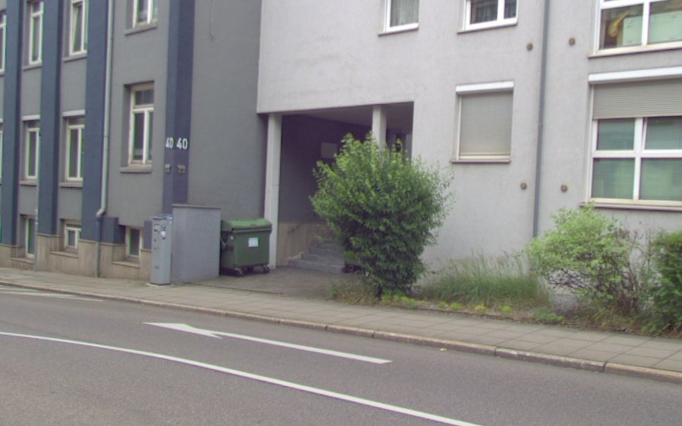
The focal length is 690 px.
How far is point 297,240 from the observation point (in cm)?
2060

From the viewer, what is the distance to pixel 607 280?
1004cm

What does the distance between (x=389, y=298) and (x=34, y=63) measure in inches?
664

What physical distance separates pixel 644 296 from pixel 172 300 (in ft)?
30.1

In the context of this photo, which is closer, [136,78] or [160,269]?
[160,269]

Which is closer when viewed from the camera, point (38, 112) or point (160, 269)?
point (160, 269)

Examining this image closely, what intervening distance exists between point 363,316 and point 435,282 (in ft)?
6.55

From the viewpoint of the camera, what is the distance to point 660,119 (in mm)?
12153

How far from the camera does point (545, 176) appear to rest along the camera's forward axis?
13285mm

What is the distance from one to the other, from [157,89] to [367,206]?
822 cm

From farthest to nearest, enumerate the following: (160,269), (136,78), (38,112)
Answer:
1. (38,112)
2. (136,78)
3. (160,269)

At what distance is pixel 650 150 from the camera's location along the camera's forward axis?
39.8ft

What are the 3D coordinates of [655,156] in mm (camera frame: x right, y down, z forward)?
(5597, -966, 12047)

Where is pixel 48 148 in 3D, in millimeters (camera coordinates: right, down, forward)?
(-9197, -1968, 22044)

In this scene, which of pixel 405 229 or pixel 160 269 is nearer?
pixel 405 229

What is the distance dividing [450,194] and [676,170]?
4587 millimetres

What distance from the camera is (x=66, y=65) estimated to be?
21769 mm

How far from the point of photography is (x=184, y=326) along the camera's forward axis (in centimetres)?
1094

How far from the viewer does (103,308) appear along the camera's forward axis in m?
13.6

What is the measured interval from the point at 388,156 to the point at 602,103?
4.12 meters

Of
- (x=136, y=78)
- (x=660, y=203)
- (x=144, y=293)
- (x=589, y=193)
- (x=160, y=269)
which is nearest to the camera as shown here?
(x=660, y=203)

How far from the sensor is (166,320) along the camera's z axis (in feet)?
38.2

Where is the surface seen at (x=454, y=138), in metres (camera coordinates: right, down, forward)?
(2.47, -1.56, 14.84)
